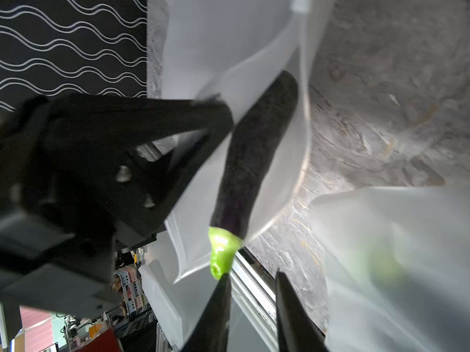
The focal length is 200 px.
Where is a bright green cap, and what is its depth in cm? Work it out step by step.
Position in the image: (225, 242)
Edge pixels: (210, 268), (228, 231)
Size in the image = √((228 − 210)² + (268 − 231)²) = 41 px
Physical size ≈ 2.4 cm
Distance = focal length × physical size / size in the image = 200 × 2.4 / 41 = 11.7 cm
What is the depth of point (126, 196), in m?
0.10
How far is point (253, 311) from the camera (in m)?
0.30
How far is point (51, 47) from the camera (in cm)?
40.2
